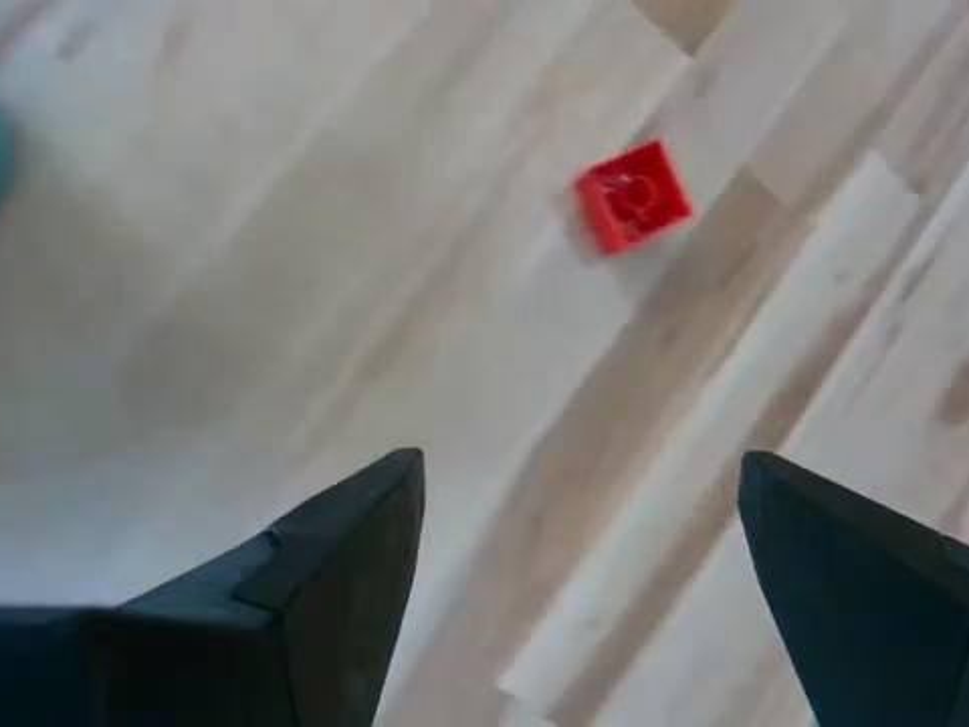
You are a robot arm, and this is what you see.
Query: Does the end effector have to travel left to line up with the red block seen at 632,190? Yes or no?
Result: no
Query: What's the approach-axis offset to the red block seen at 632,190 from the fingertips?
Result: 0.159 metres
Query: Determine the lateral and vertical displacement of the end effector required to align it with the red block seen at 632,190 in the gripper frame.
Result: right by 0.026 metres, up by 0.035 metres
